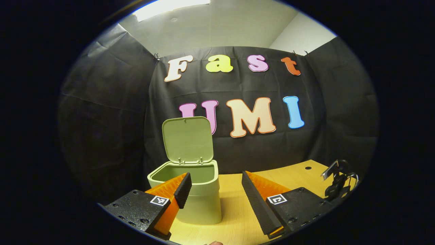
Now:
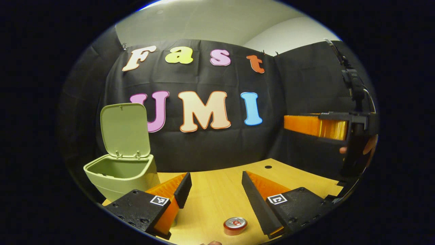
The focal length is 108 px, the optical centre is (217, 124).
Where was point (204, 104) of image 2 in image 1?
[251, 110]
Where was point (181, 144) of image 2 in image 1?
[231, 149]
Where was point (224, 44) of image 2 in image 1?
[256, 48]
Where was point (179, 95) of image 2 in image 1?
[227, 103]
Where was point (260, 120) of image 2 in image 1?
[302, 123]
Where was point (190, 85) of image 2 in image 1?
[236, 93]
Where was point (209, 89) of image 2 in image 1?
[254, 96]
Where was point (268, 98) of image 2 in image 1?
[308, 100]
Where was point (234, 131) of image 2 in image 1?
[279, 134]
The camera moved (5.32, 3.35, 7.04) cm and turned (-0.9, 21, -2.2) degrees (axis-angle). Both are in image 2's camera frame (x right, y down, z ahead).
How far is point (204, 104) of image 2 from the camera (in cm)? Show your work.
Same point in image 1: (251, 110)
Lens distortion: small
Without the rotation = (251, 110) rotated by (0.9, -21, 2.2) degrees = (211, 109)
Shift in x = 211 - 204 = 7 px, too small to triangulate
Depth ~ 70.4 cm
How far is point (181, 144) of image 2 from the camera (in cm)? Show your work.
Same point in image 1: (231, 149)
Lens distortion: too large to triangulate
Depth ~ 65.5 cm
